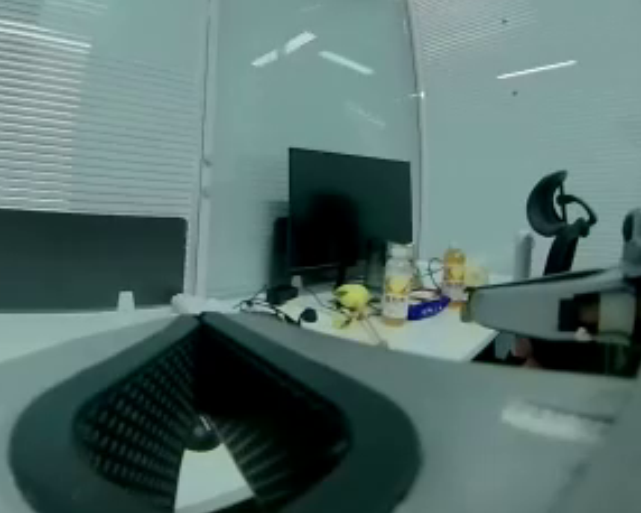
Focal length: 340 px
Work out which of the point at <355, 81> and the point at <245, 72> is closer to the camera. point at <245, 72>
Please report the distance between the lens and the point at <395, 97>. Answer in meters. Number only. 1.54
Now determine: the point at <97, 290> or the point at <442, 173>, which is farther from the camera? point at <442, 173>
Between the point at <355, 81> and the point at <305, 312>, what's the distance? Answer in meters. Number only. 0.98
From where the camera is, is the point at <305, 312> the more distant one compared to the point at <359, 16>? nope
